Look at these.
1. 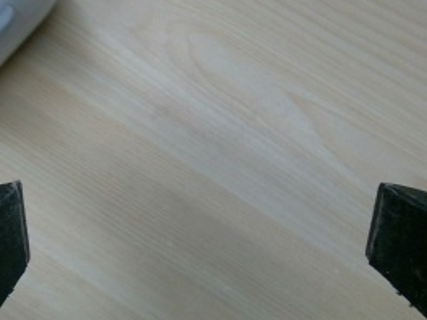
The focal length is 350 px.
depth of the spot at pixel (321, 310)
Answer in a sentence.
Along the camera's viewing axis, the spot at pixel (321, 310) is 0.19 metres out.
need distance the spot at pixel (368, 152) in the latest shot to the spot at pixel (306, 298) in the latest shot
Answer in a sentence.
From the spot at pixel (368, 152) in the latest shot to the spot at pixel (306, 298) in the latest shot it is 0.09 metres.
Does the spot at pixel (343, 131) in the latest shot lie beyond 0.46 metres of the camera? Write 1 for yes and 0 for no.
0
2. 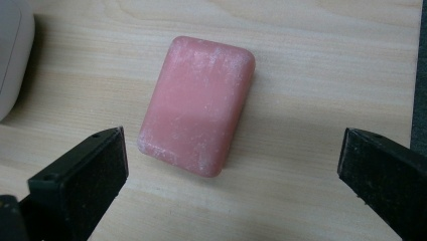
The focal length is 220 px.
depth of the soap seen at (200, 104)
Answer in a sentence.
In camera coordinates, the soap seen at (200, 104) has a depth of 0.12 metres.
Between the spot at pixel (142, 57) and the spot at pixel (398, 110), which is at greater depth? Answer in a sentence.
Looking at the spot at pixel (142, 57) and the spot at pixel (398, 110), the one further back is the spot at pixel (142, 57).
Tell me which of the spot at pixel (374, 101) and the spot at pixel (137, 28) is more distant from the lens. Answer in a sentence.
Comparing how far the spot at pixel (374, 101) and the spot at pixel (137, 28) are from the camera, the farther is the spot at pixel (137, 28).
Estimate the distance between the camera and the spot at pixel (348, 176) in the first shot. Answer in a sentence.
The depth of the spot at pixel (348, 176) in the first shot is 0.21 metres.
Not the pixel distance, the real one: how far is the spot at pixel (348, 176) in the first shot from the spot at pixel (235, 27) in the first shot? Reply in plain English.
Straight-line distance, the spot at pixel (348, 176) in the first shot to the spot at pixel (235, 27) in the first shot: 0.11 metres.
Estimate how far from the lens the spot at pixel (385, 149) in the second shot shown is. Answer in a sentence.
The distance from the camera to the spot at pixel (385, 149) in the second shot shown is 0.07 metres.
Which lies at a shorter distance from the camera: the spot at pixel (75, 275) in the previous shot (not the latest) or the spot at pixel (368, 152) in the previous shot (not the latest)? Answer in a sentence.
Weighing the spot at pixel (75, 275) in the previous shot (not the latest) against the spot at pixel (368, 152) in the previous shot (not the latest) for camera distance, the nearer is the spot at pixel (75, 275) in the previous shot (not the latest).
